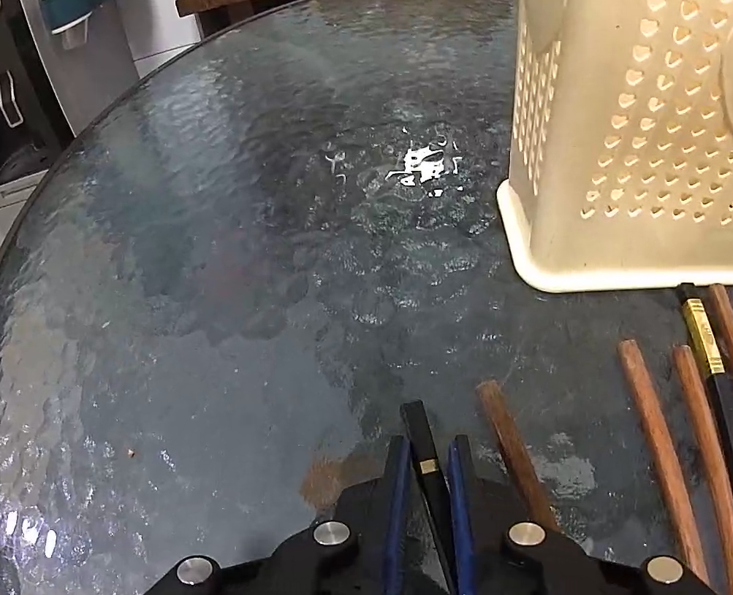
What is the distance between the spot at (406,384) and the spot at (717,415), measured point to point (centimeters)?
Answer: I'd say 11.0 cm.
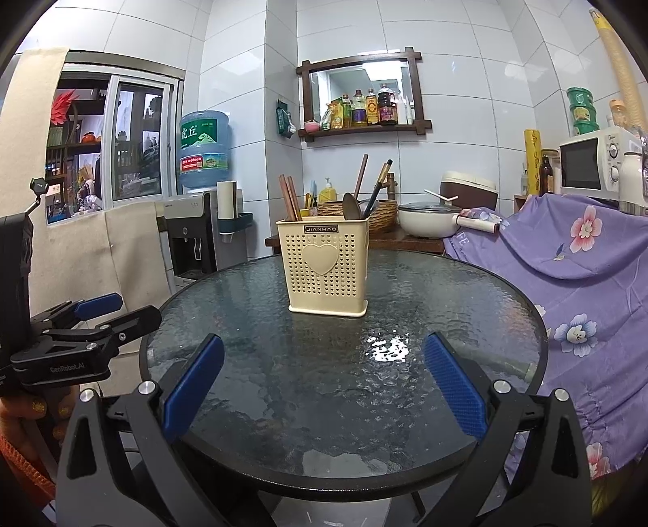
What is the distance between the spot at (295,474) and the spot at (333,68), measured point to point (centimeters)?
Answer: I'd say 175.7 cm.
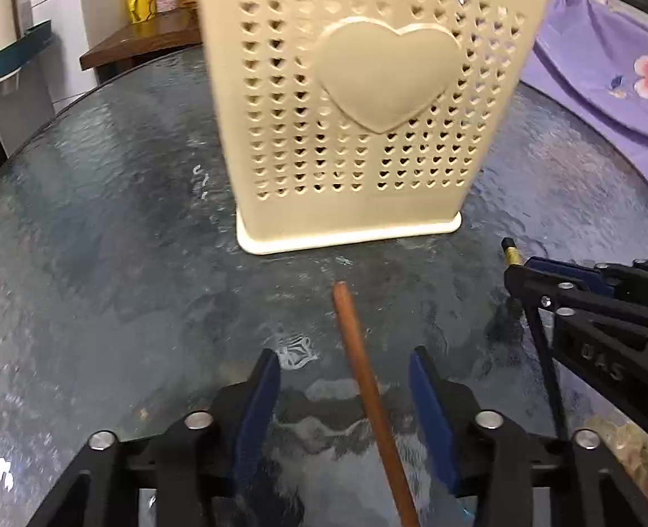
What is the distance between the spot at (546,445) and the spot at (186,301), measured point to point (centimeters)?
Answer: I'd say 16.5 cm.
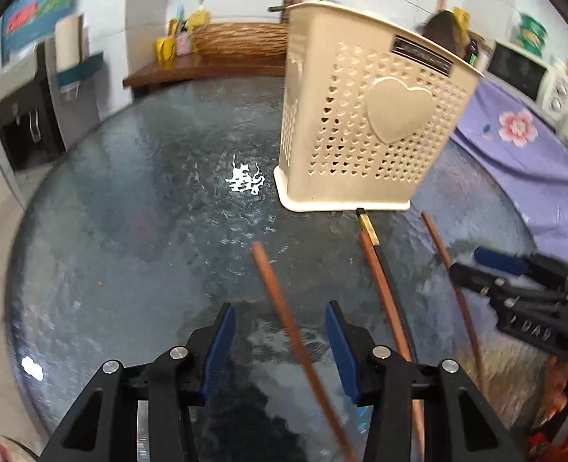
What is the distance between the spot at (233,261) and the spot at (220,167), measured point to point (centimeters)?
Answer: I'd say 11.4 cm.
